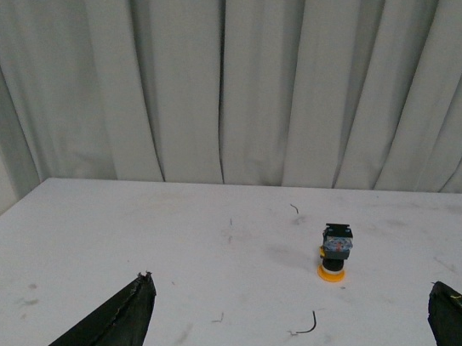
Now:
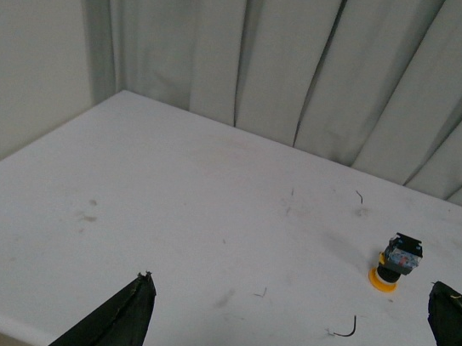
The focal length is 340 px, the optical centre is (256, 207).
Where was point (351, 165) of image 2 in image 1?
[281, 184]
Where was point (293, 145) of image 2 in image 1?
[224, 182]
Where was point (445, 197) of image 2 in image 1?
[371, 187]
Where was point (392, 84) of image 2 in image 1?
[287, 103]
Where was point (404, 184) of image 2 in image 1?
[332, 186]
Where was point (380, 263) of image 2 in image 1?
[322, 256]
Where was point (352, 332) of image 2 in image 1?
[314, 326]
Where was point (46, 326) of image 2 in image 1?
out of view
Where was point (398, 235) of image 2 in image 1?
[327, 225]
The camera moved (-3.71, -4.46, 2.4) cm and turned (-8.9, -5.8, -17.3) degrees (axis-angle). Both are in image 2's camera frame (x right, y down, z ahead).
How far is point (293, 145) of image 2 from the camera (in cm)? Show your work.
Same point in image 1: (224, 182)
Lens distortion: small
Without the rotation = (224, 182) rotated by (8.9, 5.8, 17.3) degrees = (275, 125)
Disparity in y = 125 - 145 = -20 px
Pixels from centre = 125 - 207 = -82 px
Depth = (focal length * move down - pixels from centre * move ahead) / disparity = (340 * (-4.46) - (-82) * 2.4) / (-20) = (-1516.4 - (-196.8)) / (-20) = -1319.6 / (-20) = 66.0 cm
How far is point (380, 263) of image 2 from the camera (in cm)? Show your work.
Same point in image 1: (322, 256)
Lens distortion: small
Without the rotation = (322, 256) rotated by (8.9, 5.8, 17.3) degrees = (347, 227)
Disparity in y = 227 - 263 = -36 px
Pixels from centre = 227 - 207 = 20 px
Depth = (focal length * move down - pixels from centre * move ahead) / disparity = (340 * (-4.46) - 20 * 2.4) / (-36) = (-1516.4 - 48) / (-36) = -1564.4 / (-36) = 43.5 cm
